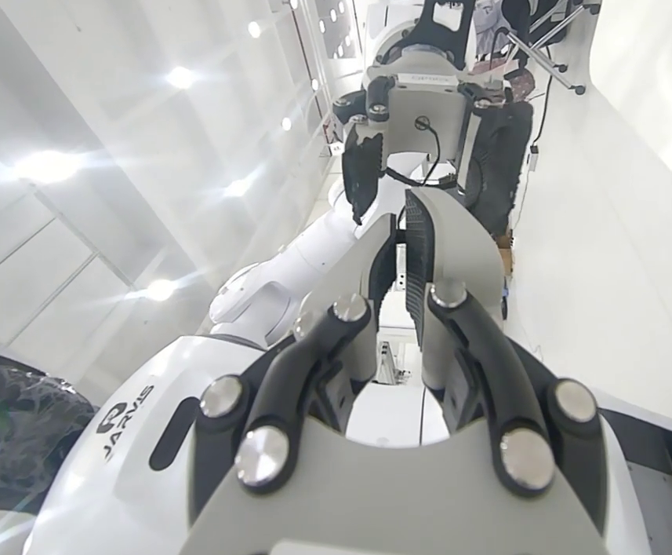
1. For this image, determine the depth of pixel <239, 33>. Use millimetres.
5147mm
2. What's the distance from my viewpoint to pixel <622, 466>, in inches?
13.1in
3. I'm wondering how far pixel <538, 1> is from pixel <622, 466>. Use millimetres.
2629mm
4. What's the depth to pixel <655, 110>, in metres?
0.297m
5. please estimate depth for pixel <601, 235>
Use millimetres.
1835mm
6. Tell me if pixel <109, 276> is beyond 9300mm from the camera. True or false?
False
